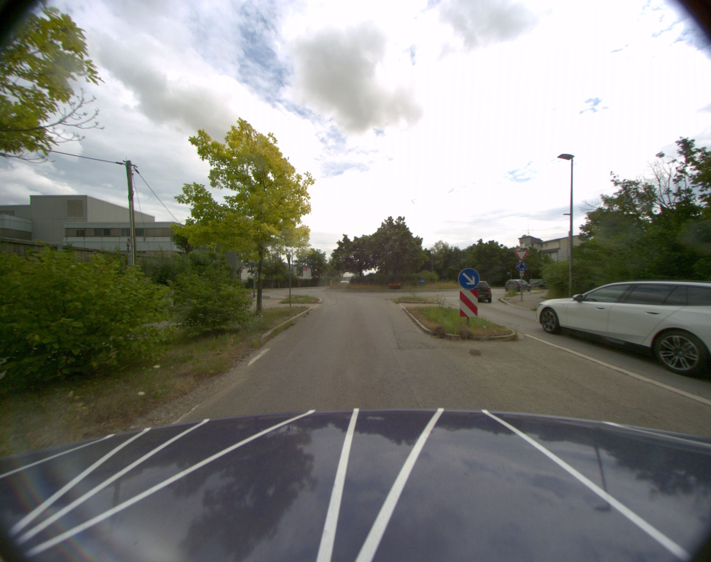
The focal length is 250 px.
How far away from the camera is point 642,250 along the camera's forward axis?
9394mm

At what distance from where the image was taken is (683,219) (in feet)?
27.7

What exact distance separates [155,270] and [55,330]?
489 inches

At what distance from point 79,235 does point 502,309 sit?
70344mm

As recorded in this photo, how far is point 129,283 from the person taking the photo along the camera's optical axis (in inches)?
169

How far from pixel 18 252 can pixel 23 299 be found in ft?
30.8

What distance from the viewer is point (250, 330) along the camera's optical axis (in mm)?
7121

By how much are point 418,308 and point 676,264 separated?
8.31 meters

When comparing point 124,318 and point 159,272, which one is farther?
point 159,272

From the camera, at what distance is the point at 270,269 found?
4414 cm

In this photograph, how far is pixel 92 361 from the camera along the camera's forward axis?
12.5 feet

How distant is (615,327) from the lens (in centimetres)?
496

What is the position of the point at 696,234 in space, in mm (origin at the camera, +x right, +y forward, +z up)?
(10400, 7649, 1514)

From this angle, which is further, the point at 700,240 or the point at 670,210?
the point at 670,210

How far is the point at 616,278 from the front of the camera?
10.1 meters

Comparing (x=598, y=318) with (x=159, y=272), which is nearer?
(x=598, y=318)

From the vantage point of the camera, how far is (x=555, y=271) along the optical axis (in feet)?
52.3

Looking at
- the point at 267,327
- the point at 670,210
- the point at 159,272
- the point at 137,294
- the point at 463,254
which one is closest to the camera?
the point at 137,294

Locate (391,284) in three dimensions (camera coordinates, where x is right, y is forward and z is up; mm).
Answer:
(4128, 29519, -104)

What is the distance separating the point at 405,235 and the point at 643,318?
95.4 feet

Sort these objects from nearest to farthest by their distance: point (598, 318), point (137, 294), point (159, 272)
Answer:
point (137, 294) < point (598, 318) < point (159, 272)

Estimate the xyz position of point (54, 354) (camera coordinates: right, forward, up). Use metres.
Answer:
(-3.93, 3.25, -0.92)

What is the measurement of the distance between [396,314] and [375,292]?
16.8 m
